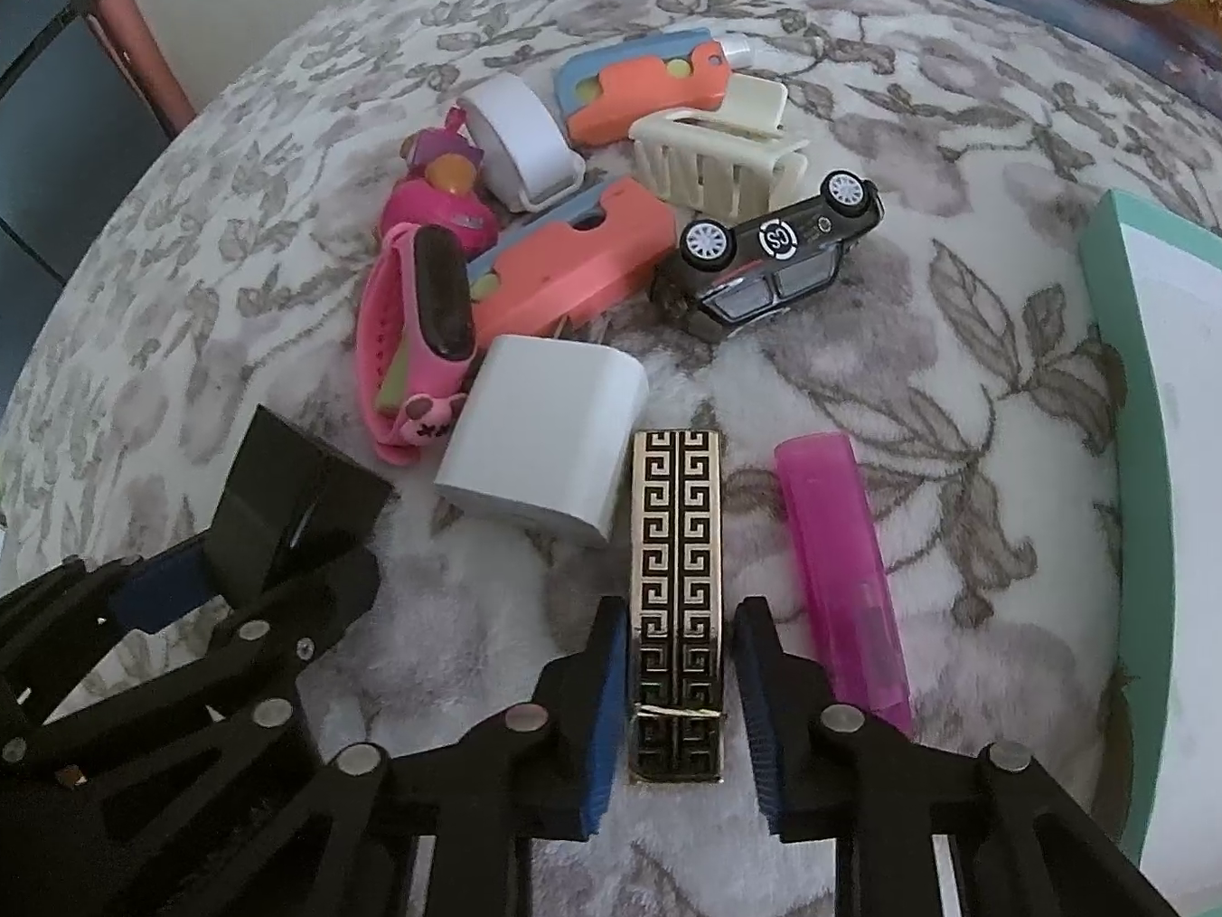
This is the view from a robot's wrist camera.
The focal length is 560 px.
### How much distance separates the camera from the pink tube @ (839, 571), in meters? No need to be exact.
Around 0.12 meters.

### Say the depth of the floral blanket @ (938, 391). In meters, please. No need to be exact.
Around 0.14 meters.

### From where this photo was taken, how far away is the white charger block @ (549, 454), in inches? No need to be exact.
Around 5 inches.

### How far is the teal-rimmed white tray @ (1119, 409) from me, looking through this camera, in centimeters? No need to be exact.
Around 13 centimeters.

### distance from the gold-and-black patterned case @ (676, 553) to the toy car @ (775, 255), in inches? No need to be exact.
Around 3 inches.

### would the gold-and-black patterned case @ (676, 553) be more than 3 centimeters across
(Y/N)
N.

